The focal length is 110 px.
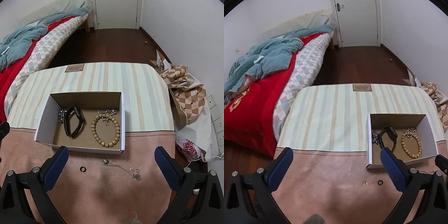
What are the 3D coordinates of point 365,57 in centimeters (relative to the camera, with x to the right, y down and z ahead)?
(49.3, -91.7, 155.4)

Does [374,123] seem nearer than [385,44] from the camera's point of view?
Yes

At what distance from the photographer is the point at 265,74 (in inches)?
21.07

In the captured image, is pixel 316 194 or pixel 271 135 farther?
pixel 271 135

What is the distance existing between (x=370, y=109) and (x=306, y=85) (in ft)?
1.105

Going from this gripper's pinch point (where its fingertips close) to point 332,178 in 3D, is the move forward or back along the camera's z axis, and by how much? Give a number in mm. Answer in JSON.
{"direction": "forward", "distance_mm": 97}

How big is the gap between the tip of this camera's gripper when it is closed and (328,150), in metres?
0.161

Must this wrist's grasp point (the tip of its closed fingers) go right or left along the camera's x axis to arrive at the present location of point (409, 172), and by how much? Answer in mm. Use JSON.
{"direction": "right", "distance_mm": 58}

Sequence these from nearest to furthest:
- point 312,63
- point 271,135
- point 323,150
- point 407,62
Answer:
point 323,150, point 271,135, point 312,63, point 407,62

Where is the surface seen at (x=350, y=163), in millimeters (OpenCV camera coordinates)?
(37, 130, 245)

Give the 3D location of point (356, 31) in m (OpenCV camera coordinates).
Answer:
(0.424, -1.665, 1.700)

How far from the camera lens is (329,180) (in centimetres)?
22.3

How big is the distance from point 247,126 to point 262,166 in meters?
0.574

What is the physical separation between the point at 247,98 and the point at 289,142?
390mm

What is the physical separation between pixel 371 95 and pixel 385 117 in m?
0.150

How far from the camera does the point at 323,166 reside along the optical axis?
0.249 m

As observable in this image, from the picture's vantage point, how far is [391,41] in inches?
54.98

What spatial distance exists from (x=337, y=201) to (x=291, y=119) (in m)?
0.305

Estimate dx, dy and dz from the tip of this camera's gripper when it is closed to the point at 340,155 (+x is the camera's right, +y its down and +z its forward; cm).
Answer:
(1.3, 7.4, 13.2)

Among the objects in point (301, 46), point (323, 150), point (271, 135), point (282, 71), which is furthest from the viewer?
point (301, 46)

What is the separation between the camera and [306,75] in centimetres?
53.2

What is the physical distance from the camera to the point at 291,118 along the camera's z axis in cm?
36.0

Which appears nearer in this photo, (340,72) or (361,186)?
(361,186)

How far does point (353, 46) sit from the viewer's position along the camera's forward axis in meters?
1.966

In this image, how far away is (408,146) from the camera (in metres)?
0.241

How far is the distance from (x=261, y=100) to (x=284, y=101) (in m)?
0.114

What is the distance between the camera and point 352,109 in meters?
0.349
